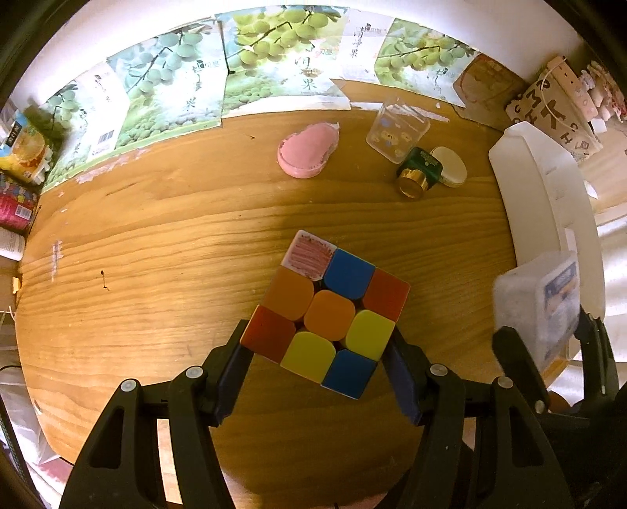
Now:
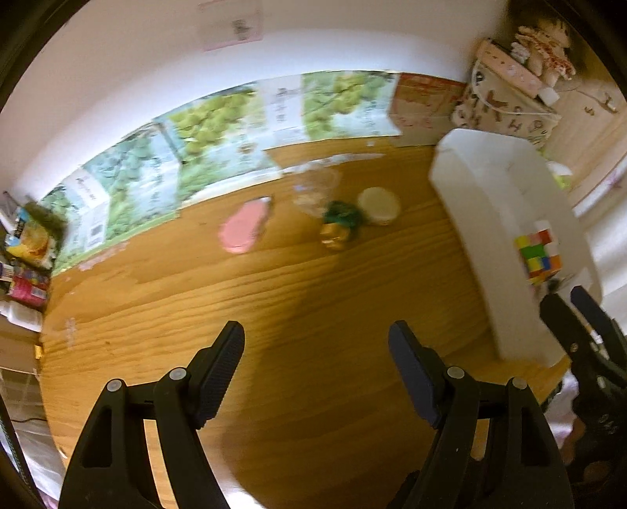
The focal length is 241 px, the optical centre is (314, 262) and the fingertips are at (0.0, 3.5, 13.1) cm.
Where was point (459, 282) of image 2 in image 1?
[505, 261]
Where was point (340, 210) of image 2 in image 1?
[426, 158]
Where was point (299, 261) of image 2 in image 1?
[367, 201]
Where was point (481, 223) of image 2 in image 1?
[536, 211]
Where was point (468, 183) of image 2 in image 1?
[531, 173]
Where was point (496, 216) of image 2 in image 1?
[553, 209]
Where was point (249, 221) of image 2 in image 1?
[316, 144]
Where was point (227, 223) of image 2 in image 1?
[287, 141]
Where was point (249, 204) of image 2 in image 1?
[316, 127]
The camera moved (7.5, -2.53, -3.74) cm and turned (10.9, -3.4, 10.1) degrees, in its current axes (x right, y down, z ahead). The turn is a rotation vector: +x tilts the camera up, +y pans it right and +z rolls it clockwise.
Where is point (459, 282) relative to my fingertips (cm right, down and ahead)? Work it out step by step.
Match in image 1: (505, 261)
Lens distortion: too large to triangulate
Depth ≈ 25.9 cm
Right of the camera ≈ 18.0 cm
Down from the camera ≈ 2.5 cm
Offset = (right, down, depth) - fingertips = (18.0, 2.5, 25.9) - (0.0, 3.5, 13.1) = (18.0, -1.0, 12.8) cm
Between the fingers? no
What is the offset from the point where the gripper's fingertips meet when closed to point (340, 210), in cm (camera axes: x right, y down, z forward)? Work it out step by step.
Match in image 1: (426, 158)
Lens distortion: too large to triangulate
Depth ≈ 24.8 cm
Right of the camera ≈ 2.8 cm
Down from the camera ≈ -5.5 cm
Offset = (right, down, depth) - fingertips = (2.8, -5.5, 24.8) - (0.0, 3.5, 13.1) = (2.8, -9.0, 11.7) cm
Between the fingers? no
